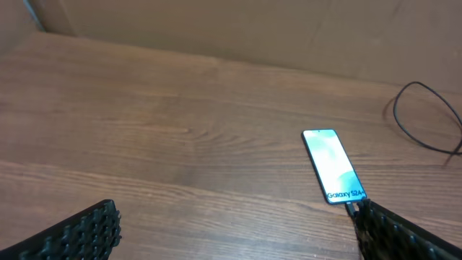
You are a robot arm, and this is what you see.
Whether the phone is to the gripper's right. Yes or no?
Answer:
Yes.
How far must the end effector move forward until its tips are level with the phone? Answer in a sentence.
Answer:
Projected onto the approach axis, the distance from the fingertips to the phone comes to 28.6 cm.
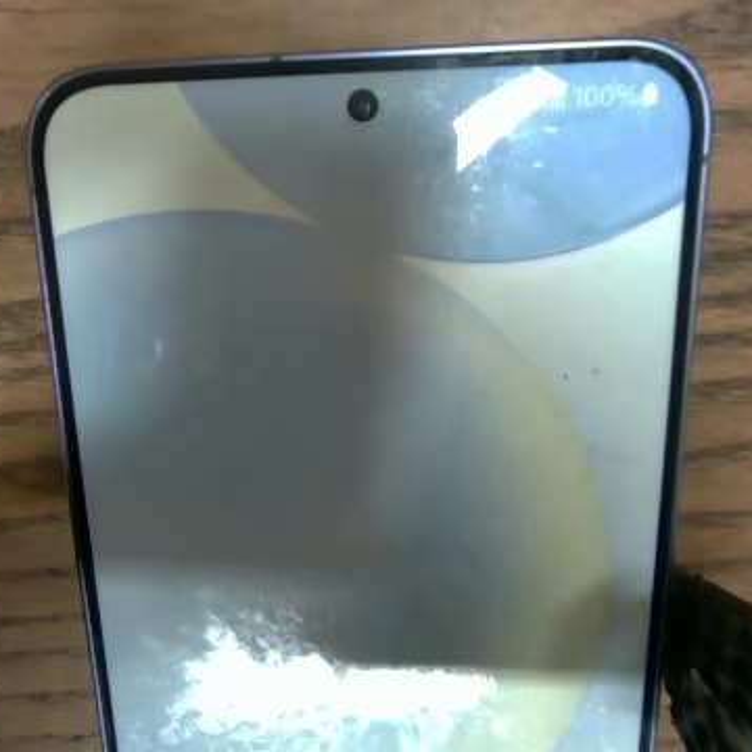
How far must the end effector move forward until its tips are level with the phone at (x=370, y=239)? Answer in a sentence.
Answer:
Projected onto the approach axis, the distance from the fingertips to the phone comes to 1.1 cm.
